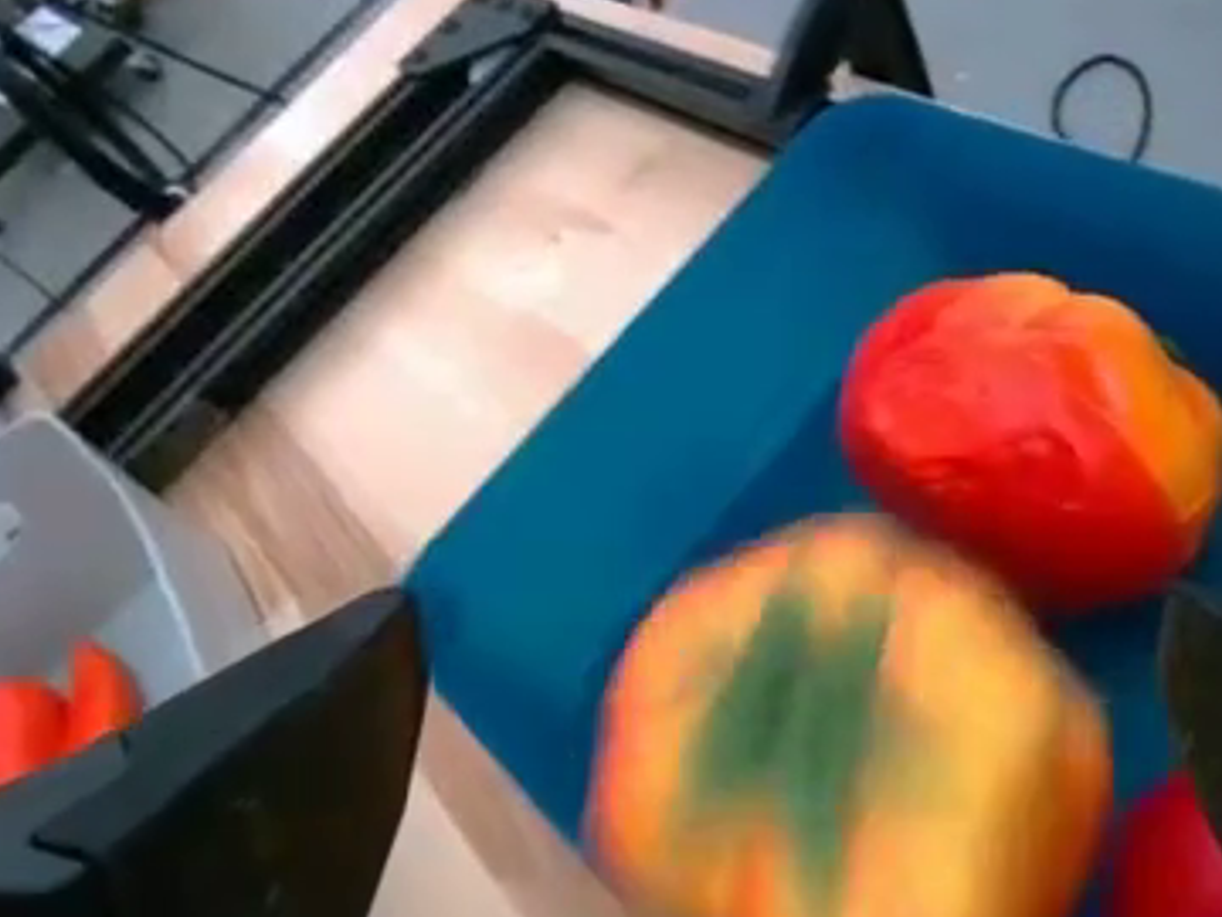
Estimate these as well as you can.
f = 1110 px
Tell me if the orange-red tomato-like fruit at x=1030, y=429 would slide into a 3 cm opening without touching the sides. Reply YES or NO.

NO

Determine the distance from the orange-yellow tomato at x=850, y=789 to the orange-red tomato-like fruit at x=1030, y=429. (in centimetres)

7.9 cm

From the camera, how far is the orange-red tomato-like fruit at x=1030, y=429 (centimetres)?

21.7 cm

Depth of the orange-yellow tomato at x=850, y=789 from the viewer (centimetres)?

18.5 cm

